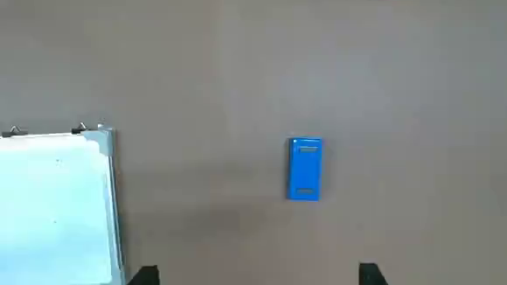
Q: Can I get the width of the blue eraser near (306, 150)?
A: 5.4 cm
